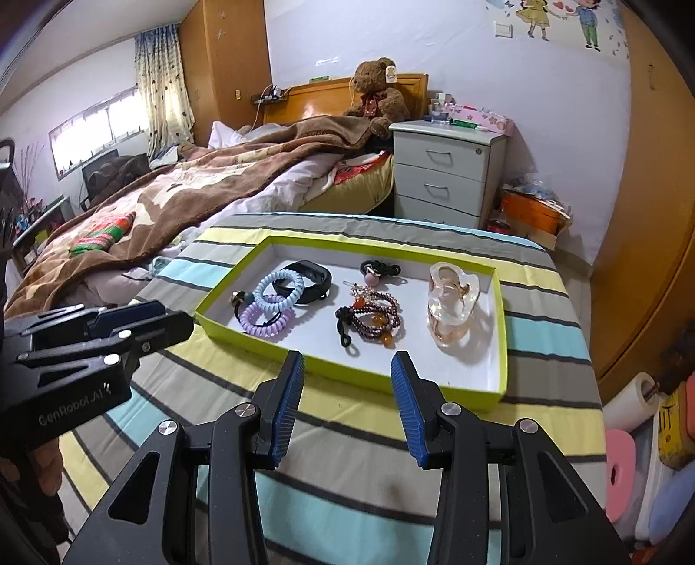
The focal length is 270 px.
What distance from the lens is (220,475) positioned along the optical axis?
0.050 m

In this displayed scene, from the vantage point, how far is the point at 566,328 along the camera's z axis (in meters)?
0.215

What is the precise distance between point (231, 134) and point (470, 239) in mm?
1920

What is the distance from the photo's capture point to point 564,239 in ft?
3.298

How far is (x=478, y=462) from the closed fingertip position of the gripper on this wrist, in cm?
8.3

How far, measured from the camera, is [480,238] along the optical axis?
1.159ft

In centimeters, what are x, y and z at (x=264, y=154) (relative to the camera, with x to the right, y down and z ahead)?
(-36.7, -61.7, 105.3)

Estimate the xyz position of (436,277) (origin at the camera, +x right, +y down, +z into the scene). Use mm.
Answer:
(85, -14, 240)

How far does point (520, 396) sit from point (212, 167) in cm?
150.9

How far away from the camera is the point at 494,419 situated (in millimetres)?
165

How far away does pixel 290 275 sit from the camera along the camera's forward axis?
269 mm

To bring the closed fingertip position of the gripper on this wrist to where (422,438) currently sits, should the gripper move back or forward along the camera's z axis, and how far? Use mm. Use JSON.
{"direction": "back", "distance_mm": 59}

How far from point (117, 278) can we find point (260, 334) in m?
0.495

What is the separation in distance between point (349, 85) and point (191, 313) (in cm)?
162.7

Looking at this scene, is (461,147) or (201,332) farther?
(461,147)

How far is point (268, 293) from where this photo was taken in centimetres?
29.1

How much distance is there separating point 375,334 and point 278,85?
2.361m

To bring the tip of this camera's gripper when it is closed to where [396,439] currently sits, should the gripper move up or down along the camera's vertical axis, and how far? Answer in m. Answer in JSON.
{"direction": "down", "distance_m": 0.068}

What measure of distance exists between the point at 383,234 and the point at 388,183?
0.770m

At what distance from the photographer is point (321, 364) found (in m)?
0.191

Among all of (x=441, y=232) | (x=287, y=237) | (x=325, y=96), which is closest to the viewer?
(x=287, y=237)

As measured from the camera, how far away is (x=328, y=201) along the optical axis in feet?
2.896

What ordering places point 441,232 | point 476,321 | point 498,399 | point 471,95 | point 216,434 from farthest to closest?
point 471,95, point 441,232, point 476,321, point 498,399, point 216,434

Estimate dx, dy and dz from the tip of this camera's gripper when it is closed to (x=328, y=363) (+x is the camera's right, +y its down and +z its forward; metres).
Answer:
(-0.014, 0.015, 0.057)

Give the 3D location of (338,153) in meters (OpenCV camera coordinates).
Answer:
(-0.030, -0.544, 0.954)

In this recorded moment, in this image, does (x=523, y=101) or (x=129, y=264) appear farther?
(x=523, y=101)
